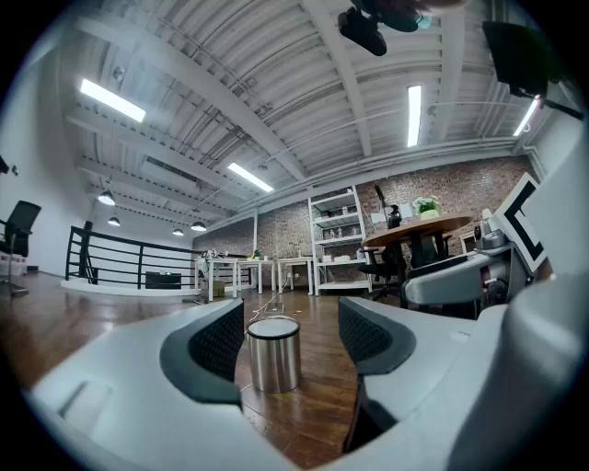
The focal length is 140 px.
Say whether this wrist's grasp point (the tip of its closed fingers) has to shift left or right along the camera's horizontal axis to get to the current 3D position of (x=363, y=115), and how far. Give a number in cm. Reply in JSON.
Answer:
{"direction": "right", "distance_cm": 108.7}

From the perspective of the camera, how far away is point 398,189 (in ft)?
8.39

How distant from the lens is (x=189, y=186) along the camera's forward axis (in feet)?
9.62

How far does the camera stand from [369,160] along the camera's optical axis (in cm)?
245.4

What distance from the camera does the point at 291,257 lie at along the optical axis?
3.60 m

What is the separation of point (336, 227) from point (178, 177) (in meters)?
3.92

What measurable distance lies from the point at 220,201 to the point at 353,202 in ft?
13.51

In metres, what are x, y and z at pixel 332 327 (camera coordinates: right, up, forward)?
(0.335, -0.830, 1.052)

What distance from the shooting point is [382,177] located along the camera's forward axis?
2765mm

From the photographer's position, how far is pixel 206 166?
2904mm

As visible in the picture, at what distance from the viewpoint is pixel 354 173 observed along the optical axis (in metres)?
3.12

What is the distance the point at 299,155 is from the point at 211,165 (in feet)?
7.03

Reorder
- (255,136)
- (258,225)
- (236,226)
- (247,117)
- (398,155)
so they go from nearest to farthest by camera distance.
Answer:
(247,117) < (255,136) < (398,155) < (258,225) < (236,226)

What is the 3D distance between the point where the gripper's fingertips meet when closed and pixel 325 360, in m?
0.85

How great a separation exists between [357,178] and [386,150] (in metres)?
0.93

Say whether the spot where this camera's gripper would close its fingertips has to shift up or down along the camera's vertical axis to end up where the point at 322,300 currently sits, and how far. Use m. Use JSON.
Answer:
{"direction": "down", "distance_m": 1.022}

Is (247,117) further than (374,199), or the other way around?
(374,199)

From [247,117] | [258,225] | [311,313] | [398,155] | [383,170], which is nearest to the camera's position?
[311,313]

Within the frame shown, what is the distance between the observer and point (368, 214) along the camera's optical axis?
9.237ft

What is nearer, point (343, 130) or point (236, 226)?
point (343, 130)

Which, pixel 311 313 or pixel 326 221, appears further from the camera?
pixel 326 221

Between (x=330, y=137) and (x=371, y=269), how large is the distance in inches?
98.93

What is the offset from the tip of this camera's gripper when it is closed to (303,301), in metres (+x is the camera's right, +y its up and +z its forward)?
(0.135, -1.054, 1.975)

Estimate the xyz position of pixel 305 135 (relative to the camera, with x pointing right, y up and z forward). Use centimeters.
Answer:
(21.2, 190.6, 240.1)

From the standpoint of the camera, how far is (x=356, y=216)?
249.0cm

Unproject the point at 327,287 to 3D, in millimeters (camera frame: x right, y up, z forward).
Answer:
(592, -997, 2368)

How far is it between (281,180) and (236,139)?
167.1 centimetres
